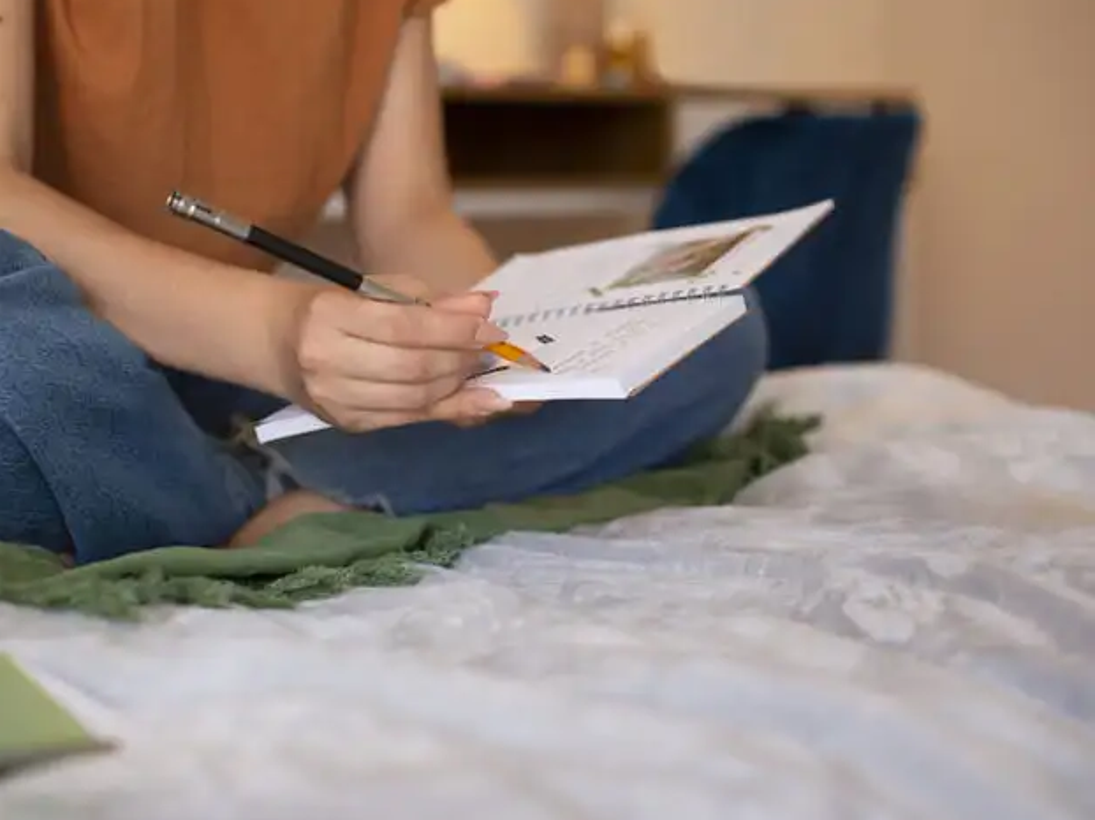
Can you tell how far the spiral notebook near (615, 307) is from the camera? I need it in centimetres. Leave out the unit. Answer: 121.9
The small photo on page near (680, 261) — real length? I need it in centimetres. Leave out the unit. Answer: 10.5
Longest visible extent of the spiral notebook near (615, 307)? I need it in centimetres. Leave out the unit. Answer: 32.4
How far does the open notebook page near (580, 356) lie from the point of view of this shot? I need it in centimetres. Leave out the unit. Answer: 114.2
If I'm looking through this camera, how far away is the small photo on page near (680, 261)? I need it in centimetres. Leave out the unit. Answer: 127.3
